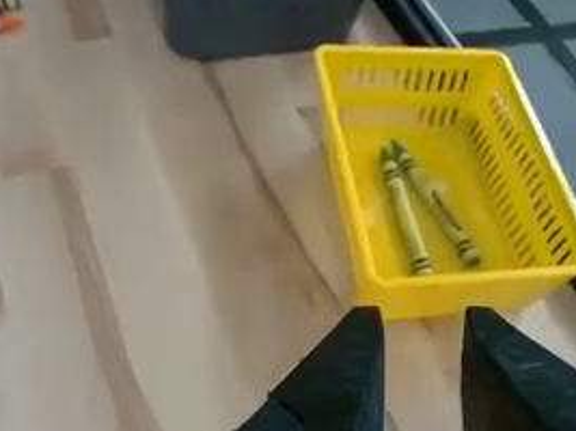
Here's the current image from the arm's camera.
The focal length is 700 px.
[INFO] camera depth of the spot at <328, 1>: 43.3 cm
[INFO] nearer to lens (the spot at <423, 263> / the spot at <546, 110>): the spot at <423, 263>
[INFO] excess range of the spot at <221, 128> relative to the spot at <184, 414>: 10.7 cm
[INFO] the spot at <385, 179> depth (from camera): 39.4 cm
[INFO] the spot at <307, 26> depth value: 44.5 cm
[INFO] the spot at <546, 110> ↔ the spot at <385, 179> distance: 146.6 cm
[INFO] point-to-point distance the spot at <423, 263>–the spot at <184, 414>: 13.8 cm
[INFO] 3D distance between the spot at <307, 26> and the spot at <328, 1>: 2.2 cm
